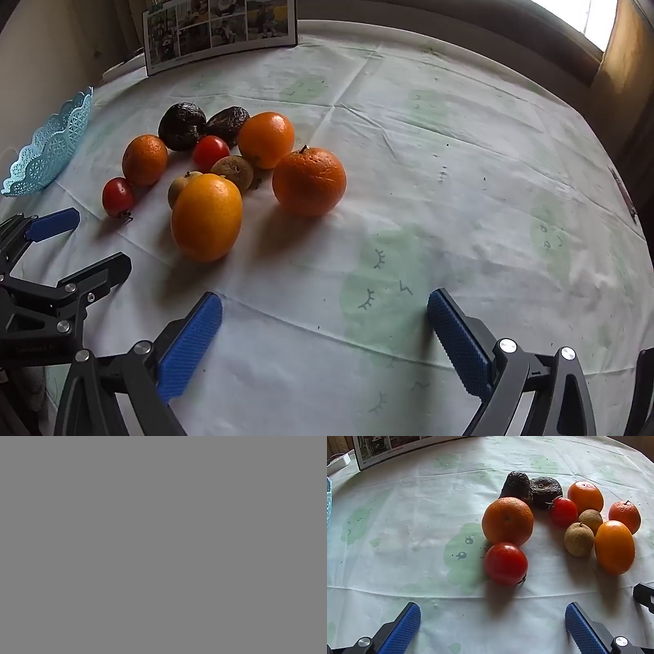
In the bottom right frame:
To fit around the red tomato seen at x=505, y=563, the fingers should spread 29 mm.
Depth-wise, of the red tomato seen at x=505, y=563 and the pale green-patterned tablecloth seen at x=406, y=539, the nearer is the red tomato.
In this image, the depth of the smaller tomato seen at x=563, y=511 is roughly 146 mm.
